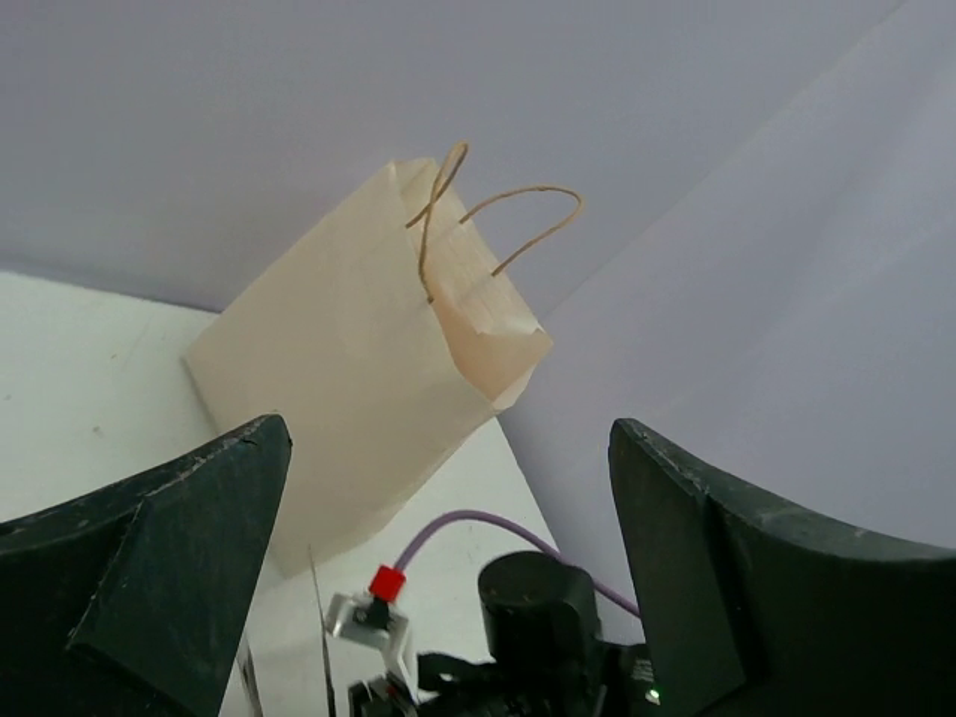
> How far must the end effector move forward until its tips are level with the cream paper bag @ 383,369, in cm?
About 21.4 centimeters.
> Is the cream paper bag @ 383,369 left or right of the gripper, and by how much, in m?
Left: 0.063 meters.
